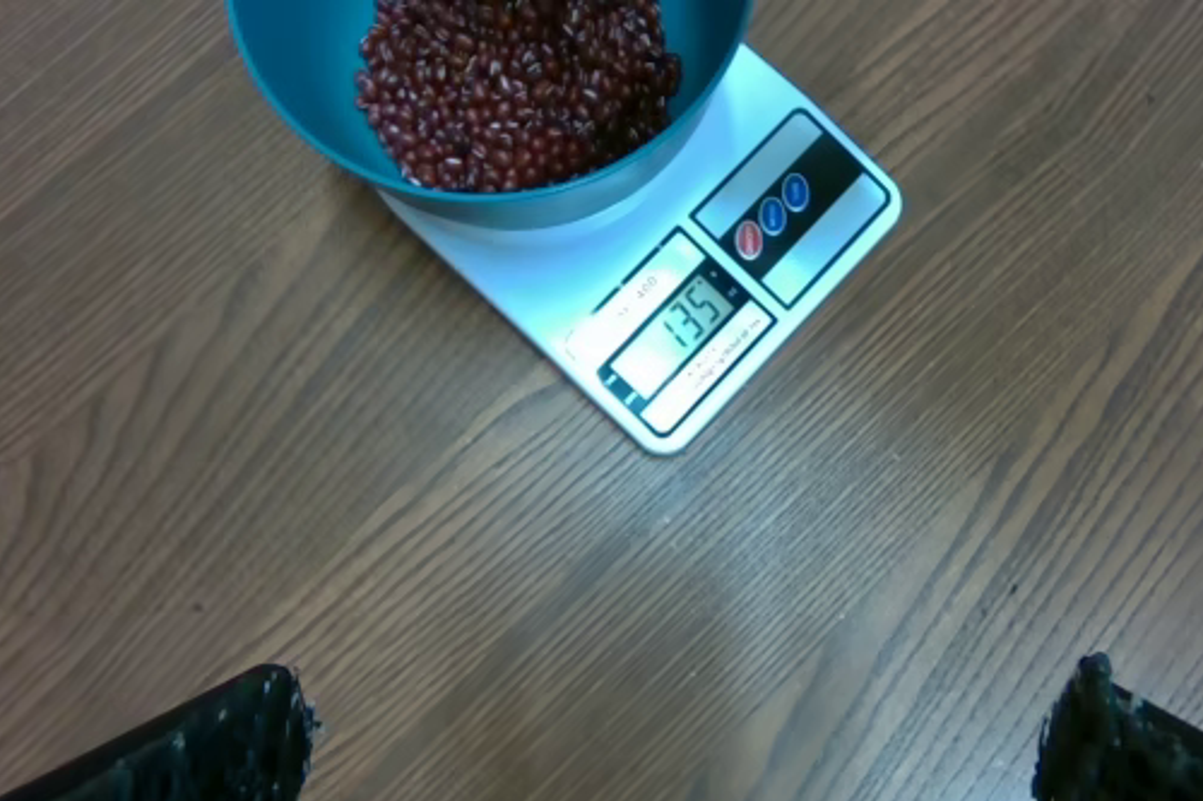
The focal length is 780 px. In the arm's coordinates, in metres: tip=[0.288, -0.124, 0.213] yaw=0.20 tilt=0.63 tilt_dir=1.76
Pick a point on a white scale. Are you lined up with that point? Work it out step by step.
White scale: pixel (677, 285)
Going straight down, the gripper lands at: (681, 616)
Error right in the image ≈ -0.002 m
Error up in the image ≈ 0.130 m
Image right, in the arm's axes = (cos(yaw), sin(yaw)) = (cos(0.20), sin(0.20)) = (0.980, 0.199)
Image up, in the arm's axes = (-sin(yaw), cos(yaw)) = (-0.199, 0.980)
Move = error right * image right + error up * image up = -0.002 * (0.980, 0.199) + 0.130 * (-0.199, 0.980) = (-0.028, 0.127) m
Goal = tip + move = (0.288, -0.124) + (-0.028, 0.127) = (0.260, 0.003) m
Distance to move = sqrt((-0.028)^2 + 0.127^2) = 0.130 m
Lined up (within 0.02 m)? 0.130 >= 0.02, so no
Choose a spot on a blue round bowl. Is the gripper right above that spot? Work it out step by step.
Blue round bowl: pixel (297, 87)
Going straight down, the gripper lands at: (681, 616)
Error right in the image ≈ -0.126 m
Error up in the image ≈ 0.172 m
Image right, in the arm's axes = (cos(yaw), sin(yaw)) = (cos(0.20), sin(0.20)) = (0.980, 0.199)
Image up, in the arm's axes = (-sin(yaw), cos(yaw)) = (-0.199, 0.980)
Move = error right * image right + error up * image up = -0.126 * (0.980, 0.199) + 0.172 * (-0.199, 0.980) = (-0.158, 0.143) m
Goal = tip + move = (0.288, -0.124) + (-0.158, 0.143) = (0.130, 0.019) m
Distance to move = sqrt((-0.158)^2 + 0.143^2) = 0.213 m
Lined up (within 0.02 m)? 0.213 >= 0.02, so no
